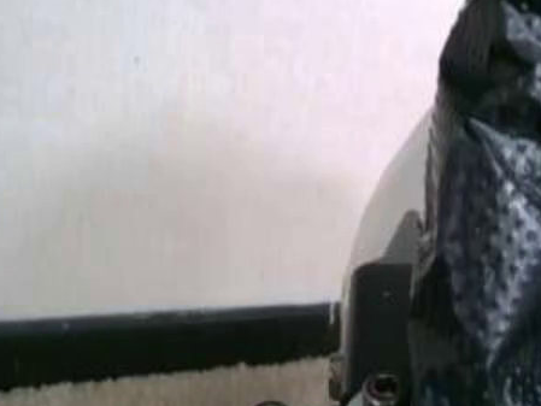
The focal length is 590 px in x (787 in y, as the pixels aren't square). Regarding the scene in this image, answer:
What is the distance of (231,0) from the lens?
0.414m

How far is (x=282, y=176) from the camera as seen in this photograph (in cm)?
49.3

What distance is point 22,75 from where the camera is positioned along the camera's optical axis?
408 millimetres

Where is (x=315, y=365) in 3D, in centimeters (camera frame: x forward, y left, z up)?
(59.9, -4.8, -12.6)

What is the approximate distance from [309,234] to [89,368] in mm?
205

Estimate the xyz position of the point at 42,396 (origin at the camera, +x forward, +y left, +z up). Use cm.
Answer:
(51.8, 18.2, -12.1)

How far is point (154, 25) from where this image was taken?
411 millimetres

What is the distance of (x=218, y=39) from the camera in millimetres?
425

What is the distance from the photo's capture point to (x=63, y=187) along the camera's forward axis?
17.82 inches

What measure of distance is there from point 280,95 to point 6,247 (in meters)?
0.214

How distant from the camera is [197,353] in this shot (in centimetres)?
55.9

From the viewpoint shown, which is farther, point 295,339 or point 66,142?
point 295,339

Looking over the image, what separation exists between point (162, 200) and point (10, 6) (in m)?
0.144

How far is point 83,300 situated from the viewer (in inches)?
19.88

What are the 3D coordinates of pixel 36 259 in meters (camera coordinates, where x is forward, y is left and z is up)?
(0.476, 0.170, -0.033)

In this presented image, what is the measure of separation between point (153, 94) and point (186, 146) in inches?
1.57

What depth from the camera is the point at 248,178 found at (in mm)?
487

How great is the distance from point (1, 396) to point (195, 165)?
21.3cm

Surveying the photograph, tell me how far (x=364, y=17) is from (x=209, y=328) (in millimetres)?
253
